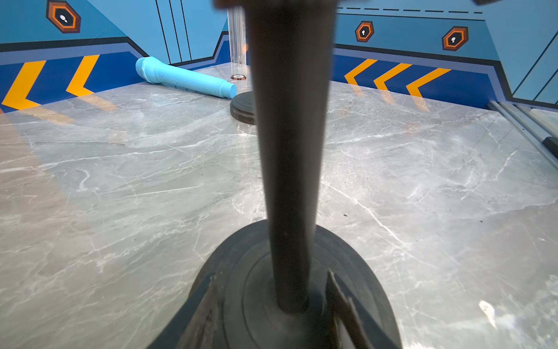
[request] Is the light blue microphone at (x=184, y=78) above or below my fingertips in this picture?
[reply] above
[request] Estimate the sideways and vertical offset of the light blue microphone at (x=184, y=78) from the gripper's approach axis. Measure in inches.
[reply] left 7.0 in and up 2.6 in
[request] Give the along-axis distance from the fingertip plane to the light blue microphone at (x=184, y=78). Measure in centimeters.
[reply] 36.5 cm
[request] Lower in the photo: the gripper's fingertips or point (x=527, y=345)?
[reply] point (x=527, y=345)
